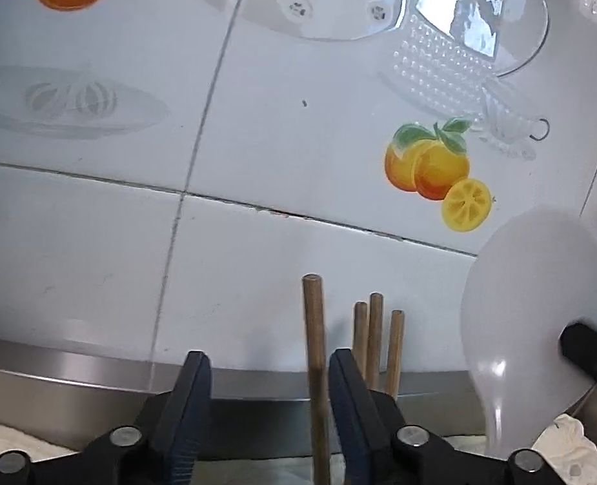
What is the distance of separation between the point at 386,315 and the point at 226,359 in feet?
0.369

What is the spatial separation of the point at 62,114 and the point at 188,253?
9.7cm

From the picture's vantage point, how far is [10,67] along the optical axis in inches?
5.23

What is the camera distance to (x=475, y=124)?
0.224m

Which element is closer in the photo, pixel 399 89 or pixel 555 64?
pixel 399 89

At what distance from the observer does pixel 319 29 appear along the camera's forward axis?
0.568ft

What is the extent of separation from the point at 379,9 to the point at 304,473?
1.035 feet

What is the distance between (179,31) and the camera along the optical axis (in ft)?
0.506

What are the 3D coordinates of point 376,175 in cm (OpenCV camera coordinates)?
(4.4, -3.8, 21.8)

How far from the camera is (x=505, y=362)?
0.491 feet

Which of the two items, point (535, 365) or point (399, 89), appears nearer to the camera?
point (535, 365)

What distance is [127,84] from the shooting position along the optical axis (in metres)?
0.157

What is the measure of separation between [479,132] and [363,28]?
0.333ft

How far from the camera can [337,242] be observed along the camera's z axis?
0.231m

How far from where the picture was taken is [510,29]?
202 millimetres

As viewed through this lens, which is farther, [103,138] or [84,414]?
[84,414]

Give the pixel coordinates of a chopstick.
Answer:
[315,357]

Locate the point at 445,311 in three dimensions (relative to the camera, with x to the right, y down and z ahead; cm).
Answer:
(11.3, 5.2, 29.0)
